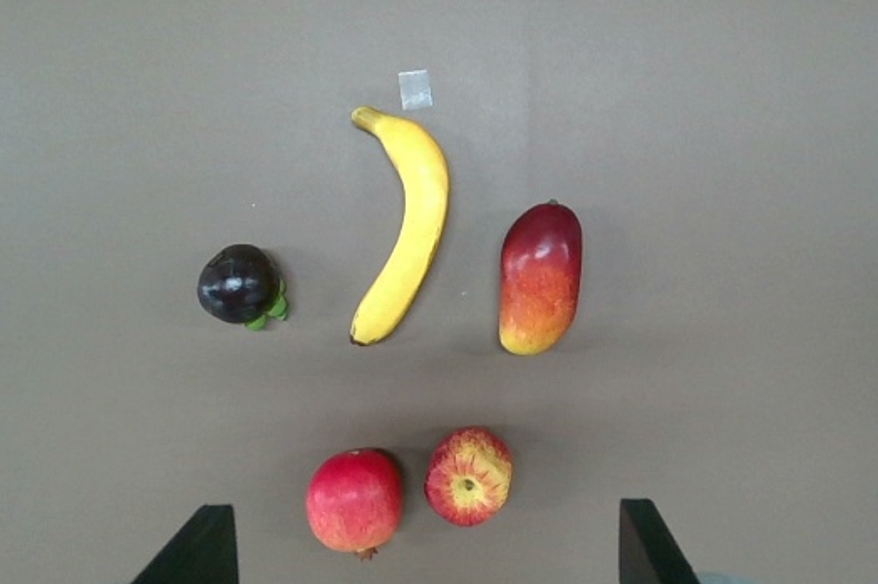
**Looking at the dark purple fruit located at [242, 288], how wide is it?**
Maybe 62 mm.

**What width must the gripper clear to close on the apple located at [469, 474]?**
65 mm, roughly.

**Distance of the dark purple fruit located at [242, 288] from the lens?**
Approximately 490 mm.

